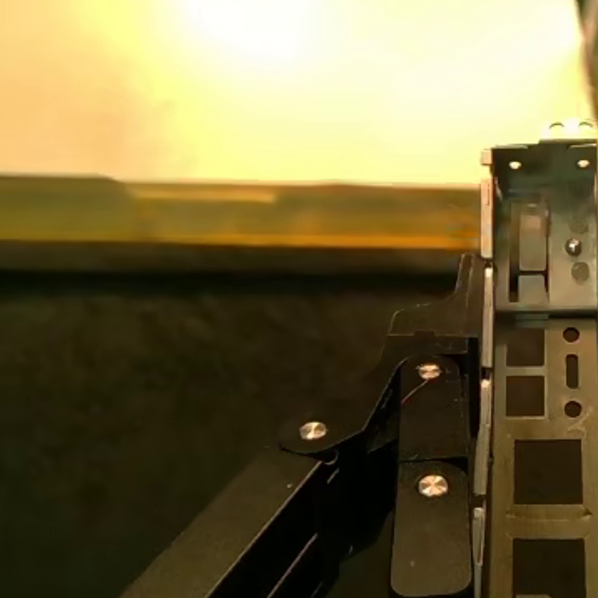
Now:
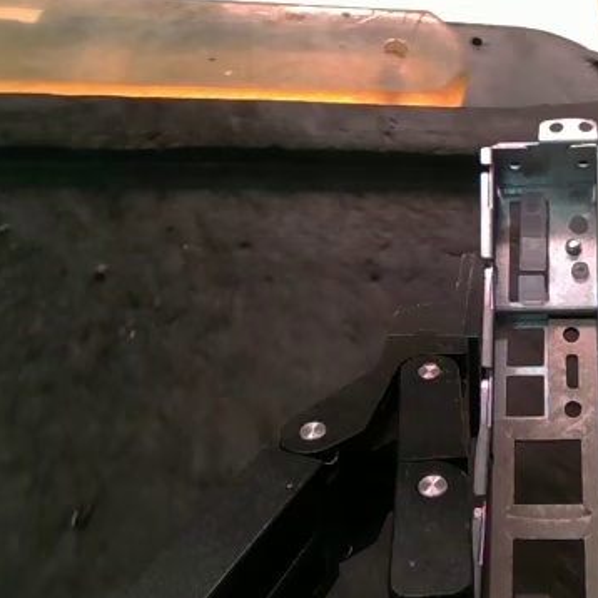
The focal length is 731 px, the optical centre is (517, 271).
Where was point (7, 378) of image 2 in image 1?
[267, 391]
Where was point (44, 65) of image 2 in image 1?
[275, 223]
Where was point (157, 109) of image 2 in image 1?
[337, 249]
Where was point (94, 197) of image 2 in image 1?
[304, 297]
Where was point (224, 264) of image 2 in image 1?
[371, 335]
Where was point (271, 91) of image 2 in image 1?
[396, 236]
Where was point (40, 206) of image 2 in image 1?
[278, 302]
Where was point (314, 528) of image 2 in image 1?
on the gripper
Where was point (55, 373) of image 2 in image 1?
[289, 390]
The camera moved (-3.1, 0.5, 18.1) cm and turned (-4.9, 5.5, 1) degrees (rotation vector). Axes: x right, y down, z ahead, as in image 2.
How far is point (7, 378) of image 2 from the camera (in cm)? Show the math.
In image 1: (267, 391)
Lens distortion: too large to triangulate
Estimated depth ≈ 19.3 cm
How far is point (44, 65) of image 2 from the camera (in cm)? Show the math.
In image 1: (275, 223)
Lens distortion: small
With the camera's turn undone = (275, 223) rotated by (4.9, -5.5, -1) degrees = (190, 162)
Disparity in x = 190 - 44 = 146 px
Pixels from centre = 190 - 517 = -327 px
Depth = (focal length × move right - pixels from centre × move ahead) / disparity = (731 × (-3.1) - (-327) × 18.1) / 146 = (-2266.1 - (-5918.7)) / 146 = 3652.6 / 146 = 25.0 cm
